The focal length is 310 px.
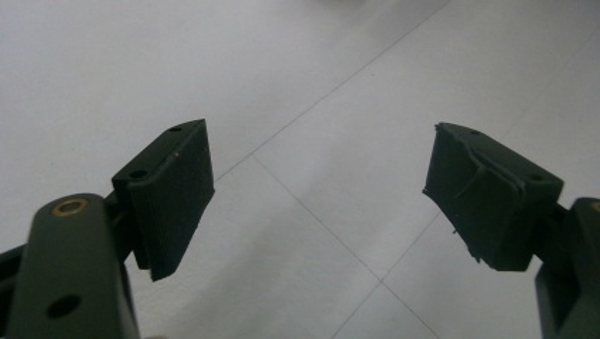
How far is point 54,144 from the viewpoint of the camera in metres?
0.166

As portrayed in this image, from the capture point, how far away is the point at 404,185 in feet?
0.525

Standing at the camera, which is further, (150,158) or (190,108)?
(190,108)

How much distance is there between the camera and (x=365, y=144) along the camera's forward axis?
171 mm

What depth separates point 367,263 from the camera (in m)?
0.141

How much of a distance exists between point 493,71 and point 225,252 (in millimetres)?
198

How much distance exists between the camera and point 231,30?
0.213 m

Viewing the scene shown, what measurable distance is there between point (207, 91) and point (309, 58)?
0.226ft

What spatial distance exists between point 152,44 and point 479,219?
21.6 cm

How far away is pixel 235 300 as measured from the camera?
0.132m

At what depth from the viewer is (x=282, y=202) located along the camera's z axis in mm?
154

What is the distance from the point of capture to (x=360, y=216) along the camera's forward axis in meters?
0.152

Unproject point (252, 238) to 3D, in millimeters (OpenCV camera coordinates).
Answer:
(-22, 33, 145)

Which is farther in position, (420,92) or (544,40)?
(544,40)

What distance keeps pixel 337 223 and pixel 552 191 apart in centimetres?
9.1

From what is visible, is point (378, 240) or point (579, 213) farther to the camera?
point (378, 240)

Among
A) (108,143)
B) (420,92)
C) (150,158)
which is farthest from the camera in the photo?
(420,92)

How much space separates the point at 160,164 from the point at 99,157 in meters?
0.111

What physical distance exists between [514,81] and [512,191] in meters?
0.162

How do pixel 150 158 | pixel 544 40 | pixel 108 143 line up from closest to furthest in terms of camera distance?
pixel 150 158, pixel 108 143, pixel 544 40

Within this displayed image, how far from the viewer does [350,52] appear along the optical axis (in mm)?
203

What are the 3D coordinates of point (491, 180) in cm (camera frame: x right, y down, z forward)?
(4.9, 0.3, 7.8)

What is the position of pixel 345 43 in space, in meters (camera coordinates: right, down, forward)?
(0.032, -0.086, 0.208)
